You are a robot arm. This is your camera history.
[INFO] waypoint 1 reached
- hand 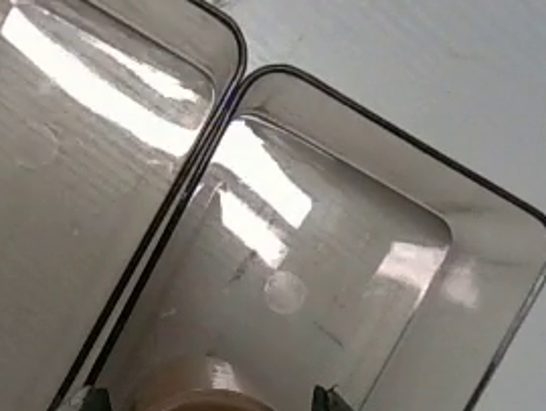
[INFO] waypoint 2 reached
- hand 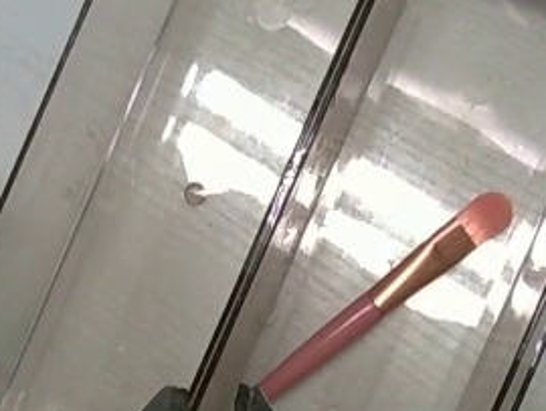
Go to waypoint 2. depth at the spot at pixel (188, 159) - 297 millimetres
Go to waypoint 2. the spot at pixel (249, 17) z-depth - 304 millimetres
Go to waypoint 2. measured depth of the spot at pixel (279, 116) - 296 millimetres
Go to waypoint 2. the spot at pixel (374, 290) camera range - 275 millimetres
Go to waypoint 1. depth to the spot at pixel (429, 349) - 231 millimetres
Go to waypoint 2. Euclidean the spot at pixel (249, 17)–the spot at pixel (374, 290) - 111 millimetres
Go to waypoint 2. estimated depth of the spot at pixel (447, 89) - 291 millimetres
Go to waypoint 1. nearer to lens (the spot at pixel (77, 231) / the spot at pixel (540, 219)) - the spot at pixel (540, 219)
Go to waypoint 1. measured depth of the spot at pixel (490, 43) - 235 millimetres
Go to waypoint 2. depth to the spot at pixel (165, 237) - 292 millimetres
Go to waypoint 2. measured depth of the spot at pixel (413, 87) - 293 millimetres
